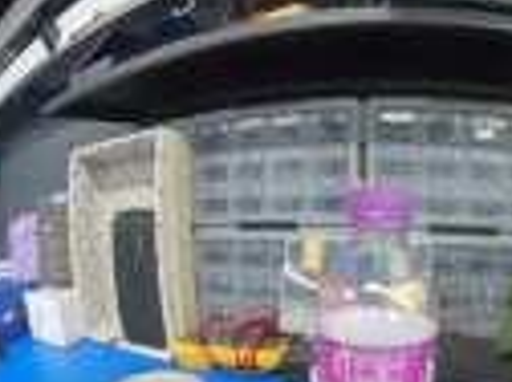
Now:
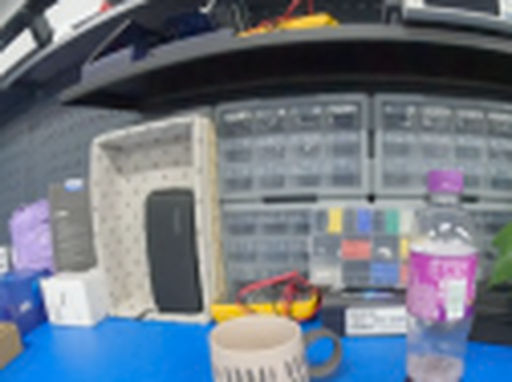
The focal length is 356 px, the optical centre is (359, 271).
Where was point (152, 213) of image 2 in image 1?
[118, 235]
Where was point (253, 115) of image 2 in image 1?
[230, 127]
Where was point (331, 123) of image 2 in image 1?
[316, 136]
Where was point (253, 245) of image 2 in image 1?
[229, 277]
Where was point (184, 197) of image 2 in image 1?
[147, 219]
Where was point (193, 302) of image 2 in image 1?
[156, 336]
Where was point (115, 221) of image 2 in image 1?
[95, 240]
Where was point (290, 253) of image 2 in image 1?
[267, 290]
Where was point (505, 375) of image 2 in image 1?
out of view
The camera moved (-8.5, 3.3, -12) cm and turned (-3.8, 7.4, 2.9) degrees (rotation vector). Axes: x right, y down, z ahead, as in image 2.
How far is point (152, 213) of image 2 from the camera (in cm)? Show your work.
Match in image 1: (118, 235)
Lens distortion: too large to triangulate
Depth by eye ≈ 52.0 cm
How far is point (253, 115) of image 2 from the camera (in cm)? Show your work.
Match in image 1: (230, 127)
Lens distortion: too large to triangulate
Depth by eye ≈ 56.5 cm
